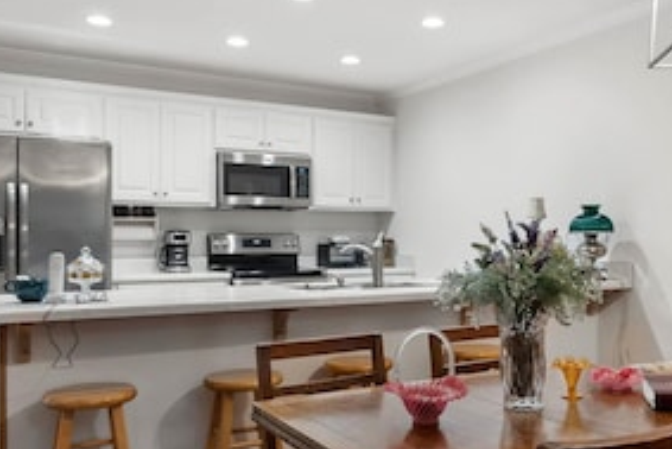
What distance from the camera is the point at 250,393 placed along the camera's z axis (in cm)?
307

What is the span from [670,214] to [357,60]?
2.58 meters

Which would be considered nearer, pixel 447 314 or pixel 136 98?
pixel 447 314

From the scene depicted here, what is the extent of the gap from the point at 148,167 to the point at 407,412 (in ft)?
13.4

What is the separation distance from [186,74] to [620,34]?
336 cm

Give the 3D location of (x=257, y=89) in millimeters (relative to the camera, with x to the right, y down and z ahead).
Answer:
(-625, -1134, 6148)

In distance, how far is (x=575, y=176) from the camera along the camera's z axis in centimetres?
442

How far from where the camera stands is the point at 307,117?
6.09 metres

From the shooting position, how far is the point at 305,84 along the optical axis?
623 cm

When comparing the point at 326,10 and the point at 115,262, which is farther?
the point at 115,262

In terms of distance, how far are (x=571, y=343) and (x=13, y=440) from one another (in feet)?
9.49

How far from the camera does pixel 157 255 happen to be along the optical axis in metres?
5.76

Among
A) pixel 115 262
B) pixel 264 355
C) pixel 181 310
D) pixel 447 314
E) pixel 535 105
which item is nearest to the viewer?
pixel 264 355

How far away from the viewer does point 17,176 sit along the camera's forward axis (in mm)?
4705

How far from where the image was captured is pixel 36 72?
543cm

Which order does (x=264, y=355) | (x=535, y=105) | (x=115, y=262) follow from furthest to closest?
(x=115, y=262)
(x=535, y=105)
(x=264, y=355)

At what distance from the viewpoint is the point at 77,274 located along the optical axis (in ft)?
9.88

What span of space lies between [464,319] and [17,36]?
3518 millimetres

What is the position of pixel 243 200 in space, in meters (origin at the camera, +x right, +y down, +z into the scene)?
(-0.70, -0.19, 5.79)

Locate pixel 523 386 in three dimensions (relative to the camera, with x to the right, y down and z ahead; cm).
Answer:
(50, 42, 184)

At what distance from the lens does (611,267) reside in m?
4.11

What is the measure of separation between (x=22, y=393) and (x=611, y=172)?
3.25m

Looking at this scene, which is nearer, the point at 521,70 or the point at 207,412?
the point at 207,412
